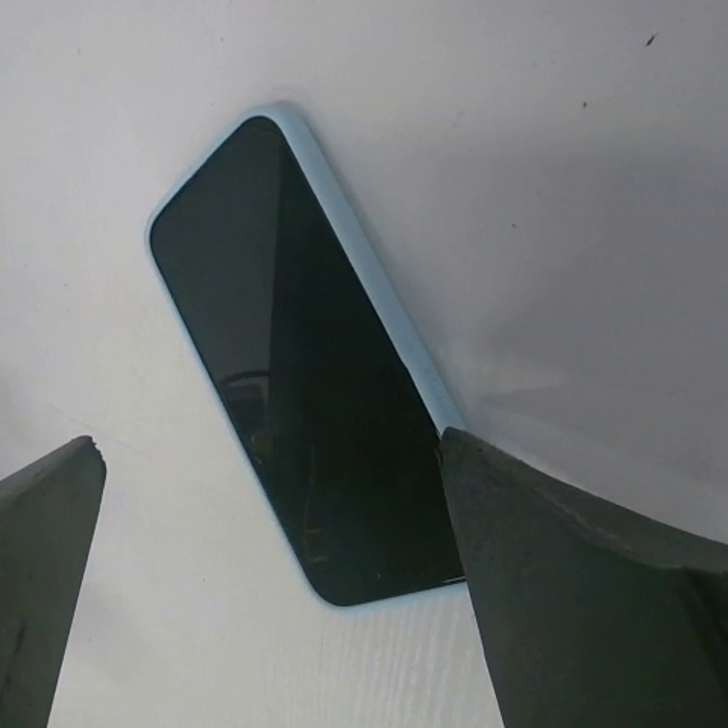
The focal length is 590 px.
[request] How far off are the gripper fingertips from the phone at (x=338, y=405)? (Unit: mm)
[reply] 32
